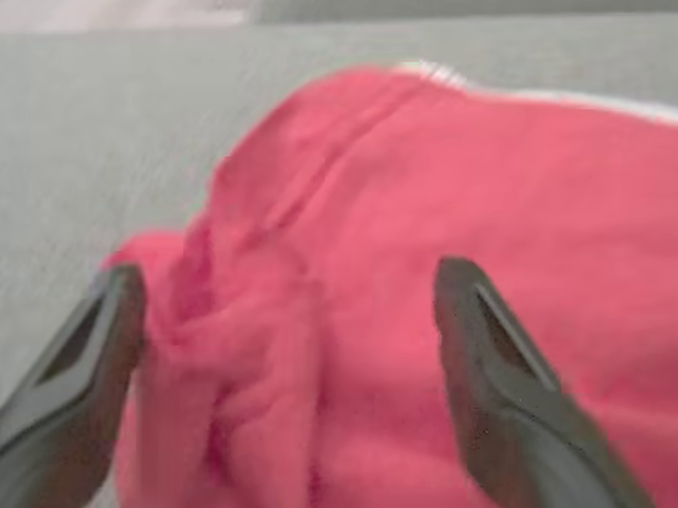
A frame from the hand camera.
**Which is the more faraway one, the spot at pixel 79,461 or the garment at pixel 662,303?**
The garment at pixel 662,303.

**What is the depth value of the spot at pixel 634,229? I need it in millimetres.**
~141 mm.

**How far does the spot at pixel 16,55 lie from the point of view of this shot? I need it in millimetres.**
~369 mm.

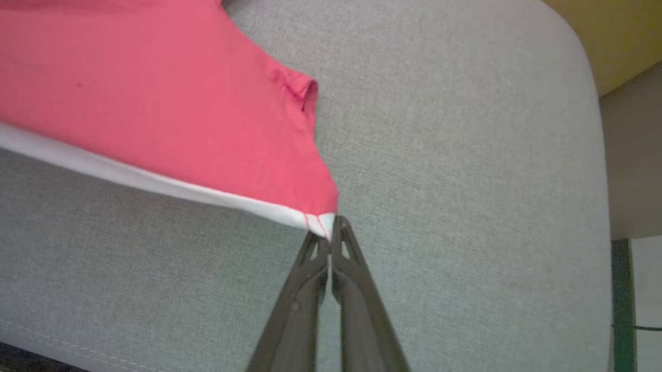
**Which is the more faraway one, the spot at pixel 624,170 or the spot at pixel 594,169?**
The spot at pixel 624,170.

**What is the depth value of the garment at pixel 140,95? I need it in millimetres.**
~162 mm.

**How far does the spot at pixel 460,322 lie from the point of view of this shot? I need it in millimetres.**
~188 mm.

